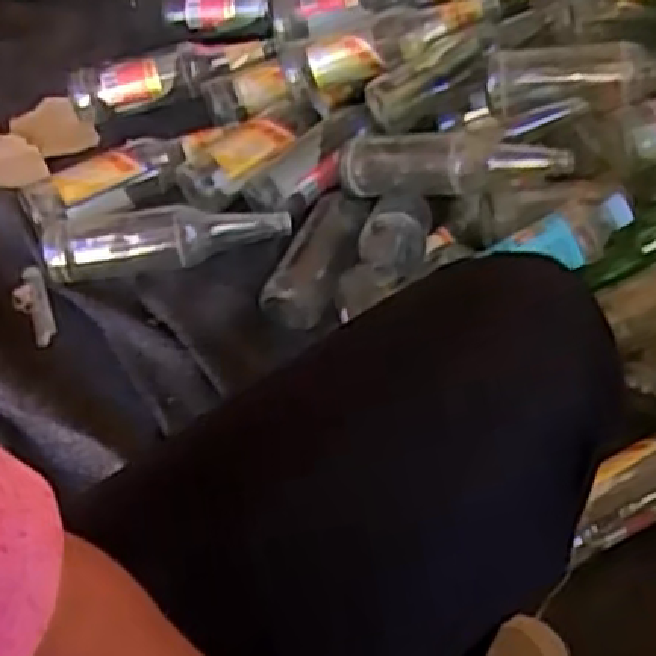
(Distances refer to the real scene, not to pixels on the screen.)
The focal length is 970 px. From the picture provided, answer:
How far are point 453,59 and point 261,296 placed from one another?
0.363 meters

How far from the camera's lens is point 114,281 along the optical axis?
41.54 inches

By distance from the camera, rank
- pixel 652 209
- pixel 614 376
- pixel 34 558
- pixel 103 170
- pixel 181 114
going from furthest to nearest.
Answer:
pixel 181 114 > pixel 103 170 > pixel 652 209 > pixel 614 376 > pixel 34 558

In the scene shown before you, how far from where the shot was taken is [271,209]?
3.577 ft

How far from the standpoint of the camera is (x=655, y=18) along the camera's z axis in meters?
1.069

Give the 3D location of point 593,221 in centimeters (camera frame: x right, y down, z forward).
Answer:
(26.8, -10.7, 96.4)

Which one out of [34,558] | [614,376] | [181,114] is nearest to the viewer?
[34,558]

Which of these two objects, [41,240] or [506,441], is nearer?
[506,441]

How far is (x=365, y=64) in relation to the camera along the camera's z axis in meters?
1.096

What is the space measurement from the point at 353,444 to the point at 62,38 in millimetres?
1128

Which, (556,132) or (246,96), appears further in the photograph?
(246,96)

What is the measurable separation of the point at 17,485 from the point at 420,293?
19.7 centimetres

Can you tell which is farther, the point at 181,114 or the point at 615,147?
the point at 181,114

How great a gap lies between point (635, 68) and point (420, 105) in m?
0.243

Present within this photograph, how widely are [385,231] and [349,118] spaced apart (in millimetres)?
240

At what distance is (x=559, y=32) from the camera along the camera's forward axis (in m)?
1.072

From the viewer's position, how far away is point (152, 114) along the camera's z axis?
47.82 inches

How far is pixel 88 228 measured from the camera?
1084mm

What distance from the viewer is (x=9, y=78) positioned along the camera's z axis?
1.272 metres

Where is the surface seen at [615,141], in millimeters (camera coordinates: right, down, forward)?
(307, -198, 1008)

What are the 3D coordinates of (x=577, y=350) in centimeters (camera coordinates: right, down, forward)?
(10.9, 1.0, 41.8)

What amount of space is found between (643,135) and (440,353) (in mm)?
660

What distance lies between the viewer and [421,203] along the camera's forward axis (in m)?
1.047
